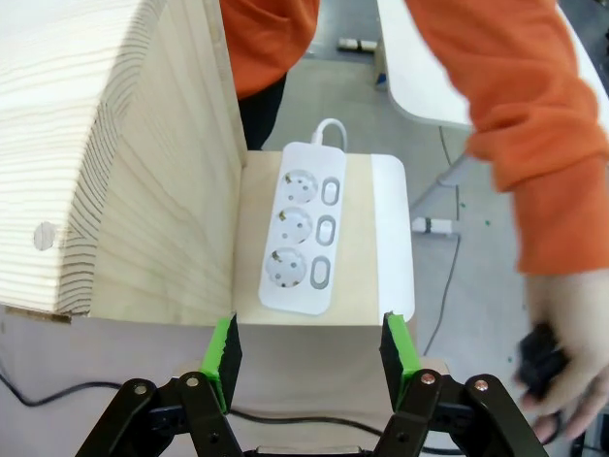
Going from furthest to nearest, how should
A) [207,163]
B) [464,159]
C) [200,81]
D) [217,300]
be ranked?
[464,159] > [217,300] > [207,163] > [200,81]

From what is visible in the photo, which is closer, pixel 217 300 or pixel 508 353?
pixel 217 300

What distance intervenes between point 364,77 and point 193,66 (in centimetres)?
169.7

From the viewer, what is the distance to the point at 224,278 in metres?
0.320

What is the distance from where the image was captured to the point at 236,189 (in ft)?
1.203

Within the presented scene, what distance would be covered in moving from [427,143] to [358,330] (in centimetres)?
137.9

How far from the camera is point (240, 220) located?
38.5 cm

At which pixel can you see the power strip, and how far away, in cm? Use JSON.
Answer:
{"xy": [301, 242], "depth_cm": 34.0}

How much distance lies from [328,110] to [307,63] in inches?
12.75

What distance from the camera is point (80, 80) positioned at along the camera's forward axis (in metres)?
0.091

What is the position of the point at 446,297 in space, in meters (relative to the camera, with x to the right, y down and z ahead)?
(0.572, 0.275, 1.317)

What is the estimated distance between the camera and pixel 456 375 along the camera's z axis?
122.8cm

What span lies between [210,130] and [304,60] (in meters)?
1.681

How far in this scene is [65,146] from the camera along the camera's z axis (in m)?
0.084

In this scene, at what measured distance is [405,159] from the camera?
154.0cm

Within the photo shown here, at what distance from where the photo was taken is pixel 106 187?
0.100 meters

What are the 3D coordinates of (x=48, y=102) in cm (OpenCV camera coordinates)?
(-8.5, -4.2, 8.9)

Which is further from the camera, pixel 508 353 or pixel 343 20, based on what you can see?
pixel 343 20
